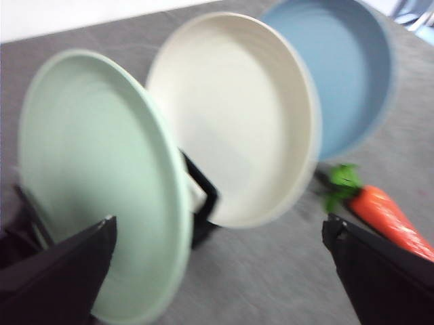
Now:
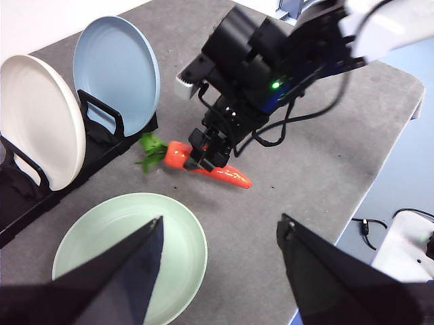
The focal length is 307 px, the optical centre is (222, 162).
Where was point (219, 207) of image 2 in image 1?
hidden
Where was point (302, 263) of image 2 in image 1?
on the gripper
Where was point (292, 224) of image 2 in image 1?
on the gripper
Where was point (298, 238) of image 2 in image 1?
on the gripper
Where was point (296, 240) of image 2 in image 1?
on the gripper
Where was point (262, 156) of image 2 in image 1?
out of view
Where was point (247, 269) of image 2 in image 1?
out of view
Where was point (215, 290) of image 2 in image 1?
out of view
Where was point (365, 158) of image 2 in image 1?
out of view
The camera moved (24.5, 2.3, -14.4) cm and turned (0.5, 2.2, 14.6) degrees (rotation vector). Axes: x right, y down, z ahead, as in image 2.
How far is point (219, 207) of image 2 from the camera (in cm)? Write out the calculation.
Match in image 1: hidden, so can't triangulate
Depth by eye ≈ 50.6 cm
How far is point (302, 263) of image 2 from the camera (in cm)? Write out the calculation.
Match in image 1: it moves with the camera, so can't triangulate
Depth by eye ≈ 10.5 cm
